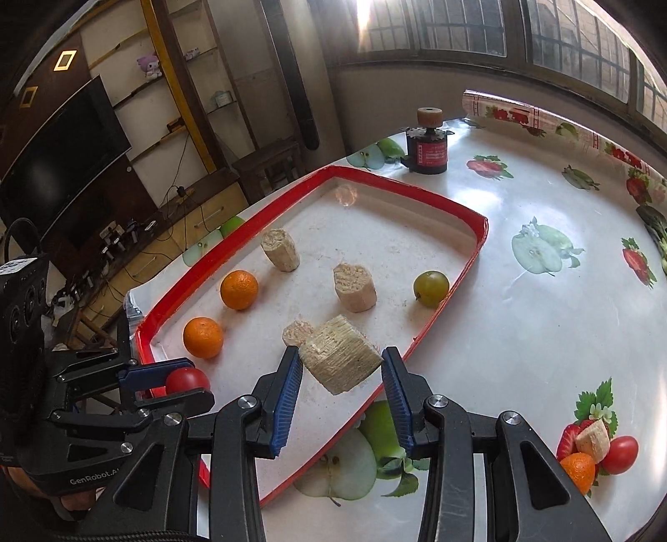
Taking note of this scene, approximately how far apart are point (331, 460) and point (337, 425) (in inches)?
1.00

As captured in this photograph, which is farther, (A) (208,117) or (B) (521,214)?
(A) (208,117)

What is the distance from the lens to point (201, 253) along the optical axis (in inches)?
10.89

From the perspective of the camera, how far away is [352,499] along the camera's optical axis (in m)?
0.12

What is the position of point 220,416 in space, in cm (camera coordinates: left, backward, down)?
(3.8, -6.8, 4.1)

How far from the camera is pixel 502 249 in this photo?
0.21 meters

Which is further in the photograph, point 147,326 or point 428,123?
point 428,123

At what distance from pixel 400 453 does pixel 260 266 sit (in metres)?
0.21

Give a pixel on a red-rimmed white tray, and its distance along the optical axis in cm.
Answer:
[465,212], 21.4 cm

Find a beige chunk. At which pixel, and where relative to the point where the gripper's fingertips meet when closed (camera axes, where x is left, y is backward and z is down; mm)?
(340, 361), offset (1, 24, -5)

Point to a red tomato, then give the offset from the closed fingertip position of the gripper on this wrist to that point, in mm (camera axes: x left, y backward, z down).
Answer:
[186,380], offset (104, -14, 26)

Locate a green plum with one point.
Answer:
(430, 289)

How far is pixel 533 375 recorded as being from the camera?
0.14 metres

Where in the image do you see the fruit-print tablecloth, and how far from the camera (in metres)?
(542, 313), 0.164 metres

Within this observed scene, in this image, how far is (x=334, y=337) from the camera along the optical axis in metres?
0.11

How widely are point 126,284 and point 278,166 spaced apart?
1.34 meters

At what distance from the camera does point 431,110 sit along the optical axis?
256 millimetres

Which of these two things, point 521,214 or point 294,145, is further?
point 294,145

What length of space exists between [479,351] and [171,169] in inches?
84.42

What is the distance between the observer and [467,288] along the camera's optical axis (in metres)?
0.20

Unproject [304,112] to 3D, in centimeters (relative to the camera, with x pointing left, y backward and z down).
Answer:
(25.8, -152.3, -125.0)

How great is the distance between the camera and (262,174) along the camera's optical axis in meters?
1.38
